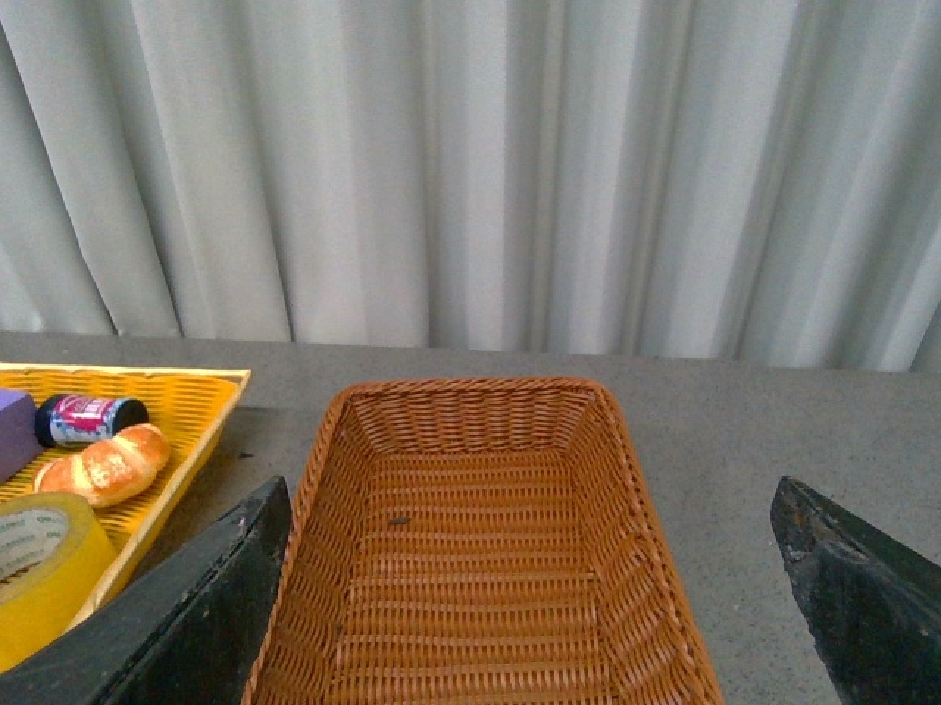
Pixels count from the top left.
> What lateral correction lines the TCP up with the basket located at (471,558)?
From here, 0.9cm left.
> Up or down, and how much, to bring the fingers in line with the basket in the wrist camera picture?
Jog 26.2cm down.
> How far in the gripper's pointing direction does the basket lie beyond the fingertips?
Still 21.4cm.
